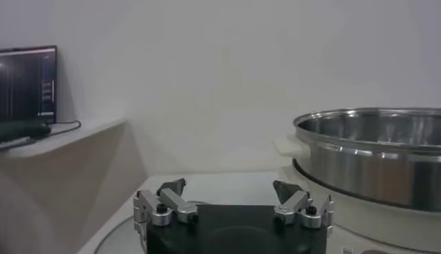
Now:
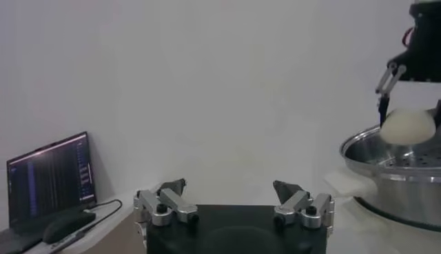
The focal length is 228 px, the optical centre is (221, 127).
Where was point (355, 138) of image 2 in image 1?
[311, 116]
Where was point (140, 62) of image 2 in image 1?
out of view
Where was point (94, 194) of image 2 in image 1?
[54, 112]
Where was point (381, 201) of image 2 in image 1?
[311, 165]
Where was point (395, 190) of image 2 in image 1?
[323, 157]
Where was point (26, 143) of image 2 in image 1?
out of view
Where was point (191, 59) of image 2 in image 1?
out of view
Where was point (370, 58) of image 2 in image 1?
[352, 49]
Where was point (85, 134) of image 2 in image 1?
[55, 49]
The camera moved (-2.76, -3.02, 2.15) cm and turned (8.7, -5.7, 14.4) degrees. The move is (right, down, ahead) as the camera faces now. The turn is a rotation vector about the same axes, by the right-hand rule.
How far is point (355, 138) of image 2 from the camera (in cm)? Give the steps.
Same point in image 1: (311, 116)
Lens distortion: small
Without the rotation = (311, 116) rotated by (-8.7, 5.7, -14.4) degrees = (336, 125)
Shift in x = 336 - 355 = -19 px
Pixels from centre = 336 - 221 = 115 px
Depth = (focal length × move right - pixels from centre × move ahead) / shift = (228 × (-2.76) - 115 × 2.15) / (-19) = (-629.28 - 247.25) / (-19) = -876.53 / (-19) = 46.1 cm
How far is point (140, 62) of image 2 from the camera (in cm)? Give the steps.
Same point in image 1: out of view, so can't triangulate
Depth ≈ 74.1 cm
